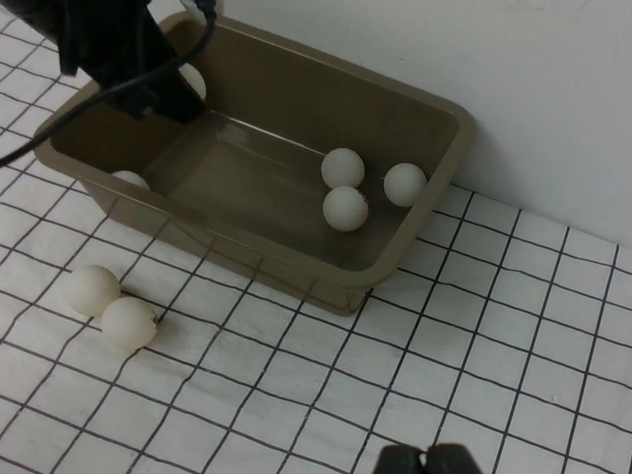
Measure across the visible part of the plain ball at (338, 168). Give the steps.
Physical size: about 4.0 cm
Edge pixels: (322, 168), (364, 168)
Apparent size = 364 - 322 = 42 px
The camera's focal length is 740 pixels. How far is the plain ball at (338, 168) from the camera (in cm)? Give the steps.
Distance = focal length * physical size / apparent size = 740 * 4.0 / 42 = 70.5 cm
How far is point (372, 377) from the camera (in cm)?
59.0
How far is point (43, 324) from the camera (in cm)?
59.5
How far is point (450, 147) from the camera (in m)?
0.626
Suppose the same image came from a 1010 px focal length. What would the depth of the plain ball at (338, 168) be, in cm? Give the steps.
Distance = focal length * physical size / apparent size = 1010 * 4.0 / 42 = 96.2 cm
